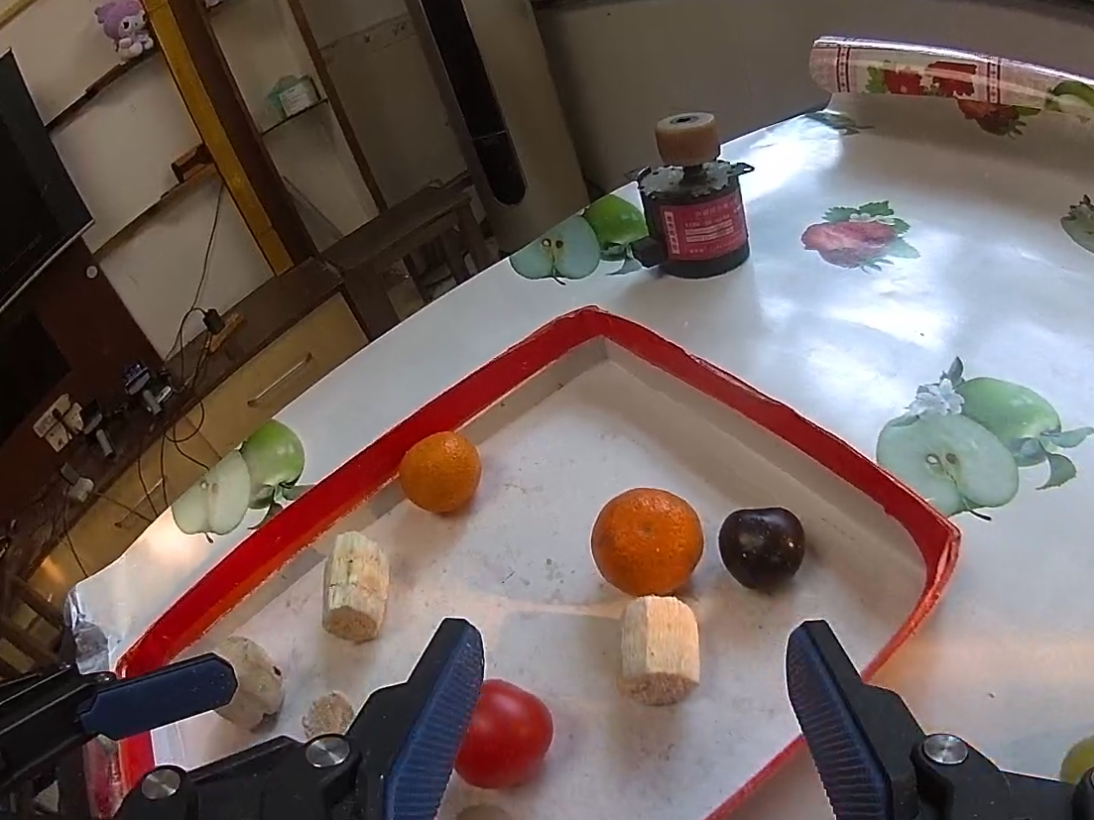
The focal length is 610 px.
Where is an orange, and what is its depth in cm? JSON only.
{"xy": [645, 530], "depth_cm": 19.1}
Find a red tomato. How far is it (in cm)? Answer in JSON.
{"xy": [507, 741], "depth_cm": 16.1}
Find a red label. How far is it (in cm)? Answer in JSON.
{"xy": [700, 230], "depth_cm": 31.8}
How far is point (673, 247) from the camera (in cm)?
33.0
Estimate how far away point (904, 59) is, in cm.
35.7
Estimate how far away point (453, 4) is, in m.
1.32
